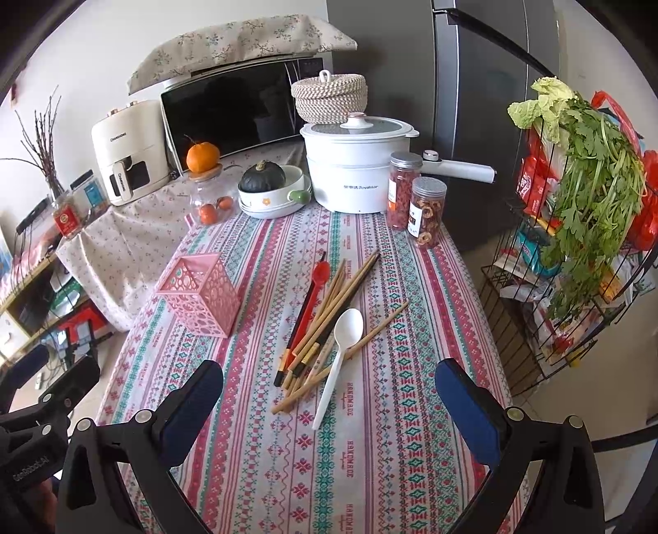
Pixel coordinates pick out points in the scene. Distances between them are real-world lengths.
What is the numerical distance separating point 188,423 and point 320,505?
7.95 inches

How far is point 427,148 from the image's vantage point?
22.78 inches

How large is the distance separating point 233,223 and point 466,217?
2.274ft

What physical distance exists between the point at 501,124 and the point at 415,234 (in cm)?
55.5

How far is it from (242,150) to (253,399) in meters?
0.66

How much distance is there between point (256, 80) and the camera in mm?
467

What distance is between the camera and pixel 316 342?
31.2 centimetres

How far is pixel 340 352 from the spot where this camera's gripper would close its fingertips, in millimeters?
174

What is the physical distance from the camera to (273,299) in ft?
1.26

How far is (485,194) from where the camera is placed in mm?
689

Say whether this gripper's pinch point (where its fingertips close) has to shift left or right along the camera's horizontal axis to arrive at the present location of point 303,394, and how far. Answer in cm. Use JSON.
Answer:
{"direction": "left", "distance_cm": 3.2}

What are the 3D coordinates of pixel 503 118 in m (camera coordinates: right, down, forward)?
(0.526, -0.518, 0.502)

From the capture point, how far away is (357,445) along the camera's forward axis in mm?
228

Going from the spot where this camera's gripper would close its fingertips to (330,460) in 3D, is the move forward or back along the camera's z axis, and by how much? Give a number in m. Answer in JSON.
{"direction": "forward", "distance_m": 0.090}

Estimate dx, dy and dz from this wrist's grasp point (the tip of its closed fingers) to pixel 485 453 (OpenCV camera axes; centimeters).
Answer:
(5.0, 1.7, -7.1)

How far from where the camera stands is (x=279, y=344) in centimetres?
32.6

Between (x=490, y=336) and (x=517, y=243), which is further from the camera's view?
(x=517, y=243)

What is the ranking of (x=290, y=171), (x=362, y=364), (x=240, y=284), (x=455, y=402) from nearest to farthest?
(x=455, y=402), (x=362, y=364), (x=240, y=284), (x=290, y=171)

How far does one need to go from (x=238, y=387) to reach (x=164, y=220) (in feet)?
2.04

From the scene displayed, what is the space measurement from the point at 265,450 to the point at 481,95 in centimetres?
83.4

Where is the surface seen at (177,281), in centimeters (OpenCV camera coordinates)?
(-21.5, -1.1, 30.9)

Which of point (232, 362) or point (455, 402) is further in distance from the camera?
point (232, 362)

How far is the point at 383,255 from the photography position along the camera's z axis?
43.1 centimetres

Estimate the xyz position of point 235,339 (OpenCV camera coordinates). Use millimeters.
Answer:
(-134, 71, 336)

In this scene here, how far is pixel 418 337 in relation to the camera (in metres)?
0.31

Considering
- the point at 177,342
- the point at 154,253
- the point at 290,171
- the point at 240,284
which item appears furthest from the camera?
the point at 154,253

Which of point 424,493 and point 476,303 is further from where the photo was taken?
point 476,303
